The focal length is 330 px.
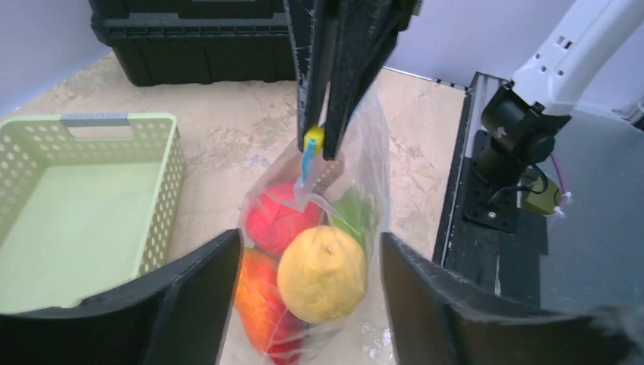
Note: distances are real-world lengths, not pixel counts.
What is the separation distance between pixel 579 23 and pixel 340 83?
32.5 centimetres

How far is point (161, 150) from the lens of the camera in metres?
0.465

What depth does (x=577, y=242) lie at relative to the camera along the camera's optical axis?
0.434m

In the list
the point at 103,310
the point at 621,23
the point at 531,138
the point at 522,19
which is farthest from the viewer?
the point at 522,19

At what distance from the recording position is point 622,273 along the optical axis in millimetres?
410

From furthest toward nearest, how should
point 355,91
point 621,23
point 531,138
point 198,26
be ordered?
point 198,26 → point 531,138 → point 621,23 → point 355,91

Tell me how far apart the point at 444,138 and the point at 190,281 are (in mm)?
540

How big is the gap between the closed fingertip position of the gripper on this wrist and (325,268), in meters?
0.062

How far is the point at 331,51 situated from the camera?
14.6cm

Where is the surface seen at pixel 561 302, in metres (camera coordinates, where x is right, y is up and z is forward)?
(0.276, -0.138, 0.380)

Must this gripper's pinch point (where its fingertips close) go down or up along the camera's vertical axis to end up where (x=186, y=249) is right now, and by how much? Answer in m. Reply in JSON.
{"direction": "down", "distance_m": 0.055}

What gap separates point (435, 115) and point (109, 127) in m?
0.523

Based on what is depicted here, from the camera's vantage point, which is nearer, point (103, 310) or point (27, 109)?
point (103, 310)

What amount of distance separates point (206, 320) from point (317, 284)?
106 mm

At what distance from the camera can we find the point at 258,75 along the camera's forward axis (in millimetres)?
618

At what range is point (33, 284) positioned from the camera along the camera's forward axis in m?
0.359

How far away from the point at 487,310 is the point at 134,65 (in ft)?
2.153

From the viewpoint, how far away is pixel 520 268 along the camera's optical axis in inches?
15.91

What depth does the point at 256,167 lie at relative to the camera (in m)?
0.492

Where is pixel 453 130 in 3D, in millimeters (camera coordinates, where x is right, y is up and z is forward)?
(226, 95, 578)

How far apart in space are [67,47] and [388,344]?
743mm

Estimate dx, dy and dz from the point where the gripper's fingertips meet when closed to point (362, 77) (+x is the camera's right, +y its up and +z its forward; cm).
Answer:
(2.6, 7.8, 1.8)

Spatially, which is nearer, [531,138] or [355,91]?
[355,91]

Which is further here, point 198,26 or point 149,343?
point 198,26

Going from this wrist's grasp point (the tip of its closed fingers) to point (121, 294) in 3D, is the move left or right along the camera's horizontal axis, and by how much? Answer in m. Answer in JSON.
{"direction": "left", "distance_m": 0.041}

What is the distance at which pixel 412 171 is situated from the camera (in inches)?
20.01

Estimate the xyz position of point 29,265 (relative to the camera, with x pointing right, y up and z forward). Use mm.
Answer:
(-341, -93, 372)
